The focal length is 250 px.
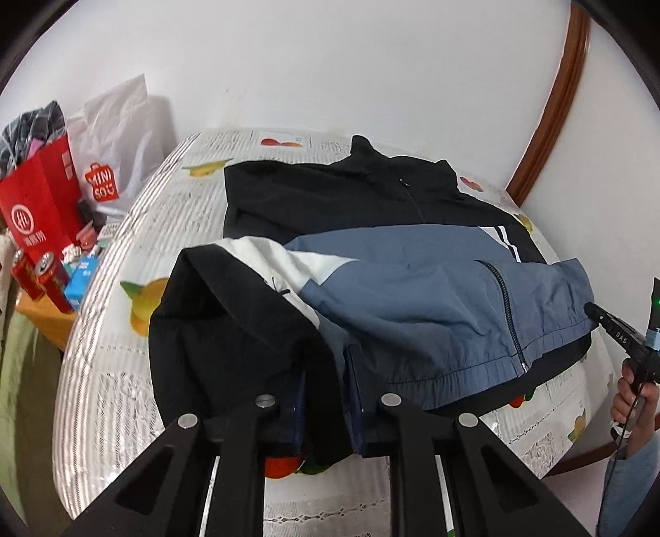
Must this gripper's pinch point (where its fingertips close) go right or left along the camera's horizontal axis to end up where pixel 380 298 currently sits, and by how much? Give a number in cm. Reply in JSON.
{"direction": "right", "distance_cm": 4.1}

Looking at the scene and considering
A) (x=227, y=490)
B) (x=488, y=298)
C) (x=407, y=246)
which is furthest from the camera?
(x=407, y=246)

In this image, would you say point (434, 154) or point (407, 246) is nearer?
point (407, 246)

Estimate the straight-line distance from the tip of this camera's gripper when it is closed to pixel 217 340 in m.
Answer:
0.079

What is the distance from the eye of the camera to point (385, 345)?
163mm

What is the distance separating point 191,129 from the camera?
43.9cm

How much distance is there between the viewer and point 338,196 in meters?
0.328

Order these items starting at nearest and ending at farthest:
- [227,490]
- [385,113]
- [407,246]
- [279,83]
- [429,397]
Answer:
[227,490], [429,397], [407,246], [279,83], [385,113]

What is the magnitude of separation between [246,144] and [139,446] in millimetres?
478

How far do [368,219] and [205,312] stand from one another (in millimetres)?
221

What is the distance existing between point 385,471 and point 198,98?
2.208ft

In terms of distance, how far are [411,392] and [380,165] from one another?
1.174ft

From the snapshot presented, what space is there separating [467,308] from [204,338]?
20.3 centimetres

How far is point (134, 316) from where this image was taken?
17.1 centimetres

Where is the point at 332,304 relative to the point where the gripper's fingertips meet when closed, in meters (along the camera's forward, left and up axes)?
(0.042, -0.005, 0.022)

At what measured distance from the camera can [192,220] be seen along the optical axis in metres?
0.256

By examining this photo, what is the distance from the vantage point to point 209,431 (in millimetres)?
64

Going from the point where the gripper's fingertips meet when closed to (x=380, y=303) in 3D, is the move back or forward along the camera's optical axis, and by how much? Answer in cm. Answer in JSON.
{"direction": "forward", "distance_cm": 5.2}

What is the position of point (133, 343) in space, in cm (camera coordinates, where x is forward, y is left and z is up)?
(15.7, 15.6, -4.6)

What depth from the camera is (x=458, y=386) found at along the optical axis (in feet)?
0.536

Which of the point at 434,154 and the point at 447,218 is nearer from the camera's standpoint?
the point at 447,218

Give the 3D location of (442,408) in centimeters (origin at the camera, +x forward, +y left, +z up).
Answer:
(15.9, -8.7, -9.2)

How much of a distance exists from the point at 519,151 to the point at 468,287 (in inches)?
29.17

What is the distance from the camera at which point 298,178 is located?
12.70 inches

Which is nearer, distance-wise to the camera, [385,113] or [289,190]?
[289,190]

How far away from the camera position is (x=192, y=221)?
10.04 inches

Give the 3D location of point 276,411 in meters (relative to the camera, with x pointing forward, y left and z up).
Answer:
(0.073, 0.016, -0.040)
